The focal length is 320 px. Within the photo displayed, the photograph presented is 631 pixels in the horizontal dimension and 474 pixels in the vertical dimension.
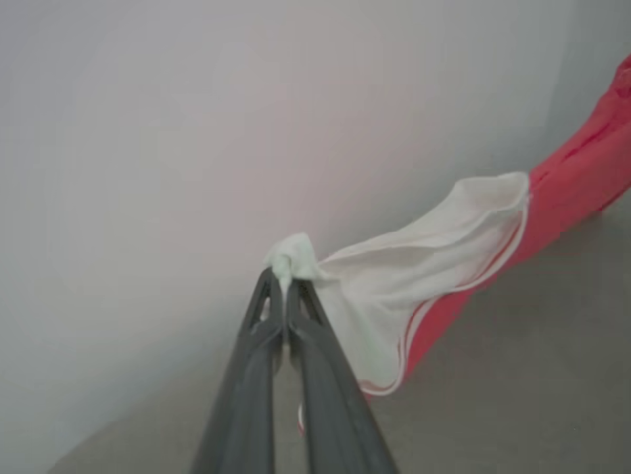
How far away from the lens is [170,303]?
0.427 metres

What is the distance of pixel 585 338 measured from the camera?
30.3 centimetres

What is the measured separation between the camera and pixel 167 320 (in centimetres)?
44.1

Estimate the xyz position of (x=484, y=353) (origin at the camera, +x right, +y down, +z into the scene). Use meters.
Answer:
(0.157, 0.108, 0.317)

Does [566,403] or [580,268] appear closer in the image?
[566,403]

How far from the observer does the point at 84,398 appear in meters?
0.452

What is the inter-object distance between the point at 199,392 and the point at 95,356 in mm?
171

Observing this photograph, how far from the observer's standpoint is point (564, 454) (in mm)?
248

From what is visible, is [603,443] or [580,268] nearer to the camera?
[603,443]

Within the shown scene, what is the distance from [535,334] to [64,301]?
504mm

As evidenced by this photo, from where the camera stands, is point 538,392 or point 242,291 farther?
point 242,291

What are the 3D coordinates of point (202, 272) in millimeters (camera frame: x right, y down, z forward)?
(-151, 48, 423)

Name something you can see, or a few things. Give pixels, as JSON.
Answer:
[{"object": "plain pale wall", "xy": [62, 131]}]

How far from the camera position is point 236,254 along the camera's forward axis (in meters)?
0.431

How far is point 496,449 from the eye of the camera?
262 mm

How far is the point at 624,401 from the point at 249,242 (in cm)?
38.8

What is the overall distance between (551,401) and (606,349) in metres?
0.070

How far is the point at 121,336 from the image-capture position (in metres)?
0.422
